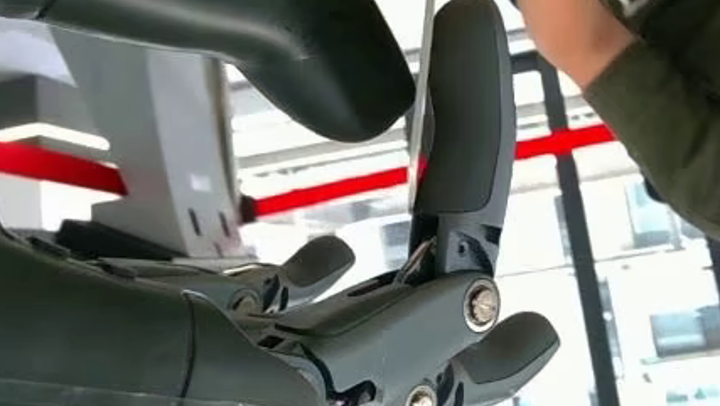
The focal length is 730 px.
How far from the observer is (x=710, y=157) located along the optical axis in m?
0.715

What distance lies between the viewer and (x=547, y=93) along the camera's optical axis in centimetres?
354.6

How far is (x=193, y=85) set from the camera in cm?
137.6

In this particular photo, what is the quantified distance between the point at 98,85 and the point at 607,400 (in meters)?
2.677

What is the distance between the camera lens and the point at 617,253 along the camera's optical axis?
3253mm

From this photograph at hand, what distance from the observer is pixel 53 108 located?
9.782 ft

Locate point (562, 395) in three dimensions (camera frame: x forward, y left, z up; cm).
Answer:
(326.8, -91.7, -86.5)

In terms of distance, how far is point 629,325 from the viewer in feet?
10.451

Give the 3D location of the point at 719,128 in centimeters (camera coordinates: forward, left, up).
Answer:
(71.5, -37.1, 7.6)

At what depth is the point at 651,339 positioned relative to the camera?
3.139m

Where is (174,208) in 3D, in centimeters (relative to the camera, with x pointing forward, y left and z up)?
(118.9, 29.2, -0.6)

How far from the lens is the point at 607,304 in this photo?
322.5 cm

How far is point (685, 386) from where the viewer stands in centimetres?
305.8
